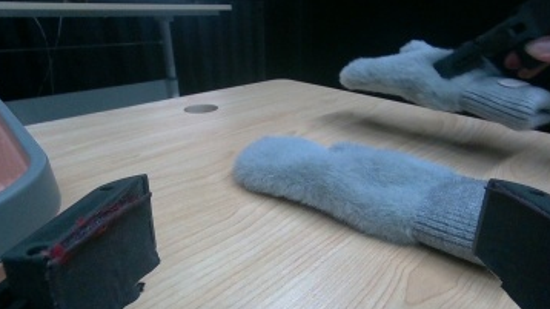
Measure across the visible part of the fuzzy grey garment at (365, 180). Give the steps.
Physical size ≈ 5.7 cm
Edges: (352, 227), (374, 150)
Apparent size = √((374 - 352)² + (227 - 150)²) = 80 px
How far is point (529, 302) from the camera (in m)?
0.08
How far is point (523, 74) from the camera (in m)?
0.32
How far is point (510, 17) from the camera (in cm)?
27.4
